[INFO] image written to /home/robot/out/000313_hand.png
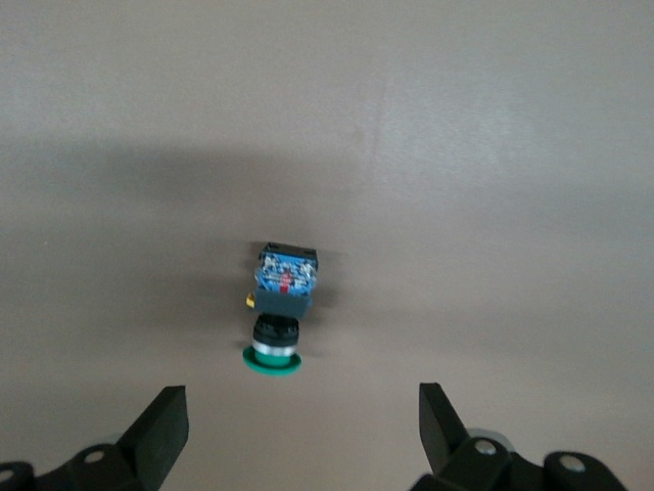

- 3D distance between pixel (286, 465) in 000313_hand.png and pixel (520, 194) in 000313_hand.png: 25.5 centimeters
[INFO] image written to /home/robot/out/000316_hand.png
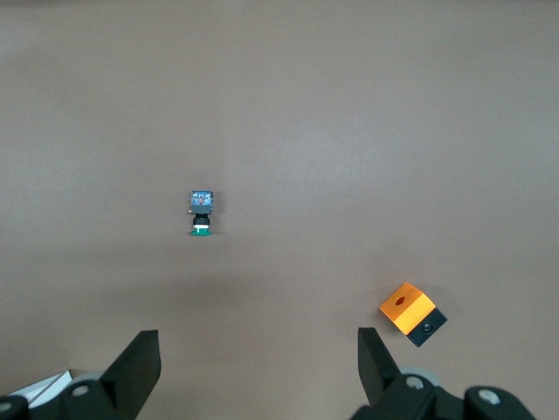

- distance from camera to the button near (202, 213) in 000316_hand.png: 58.7 centimeters
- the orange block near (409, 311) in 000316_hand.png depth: 56.6 centimeters
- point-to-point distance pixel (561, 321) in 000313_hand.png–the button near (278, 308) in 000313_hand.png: 19.6 centimeters
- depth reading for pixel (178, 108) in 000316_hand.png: 59.9 centimeters
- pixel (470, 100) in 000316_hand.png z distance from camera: 61.8 centimeters
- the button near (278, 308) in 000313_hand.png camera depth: 23.7 centimeters
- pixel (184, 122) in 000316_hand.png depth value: 60.1 centimeters
